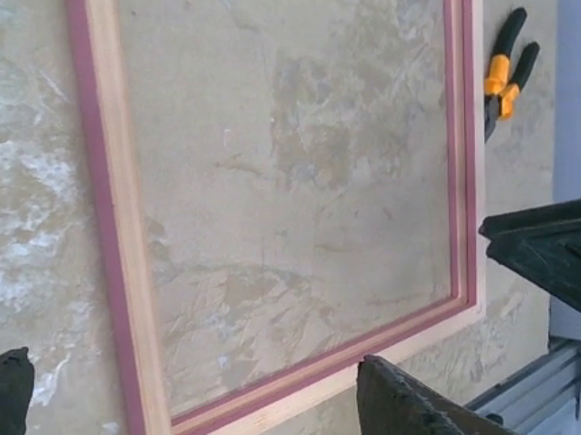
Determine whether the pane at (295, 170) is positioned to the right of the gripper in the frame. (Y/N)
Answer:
Y
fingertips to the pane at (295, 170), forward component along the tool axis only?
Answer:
8.3 inches
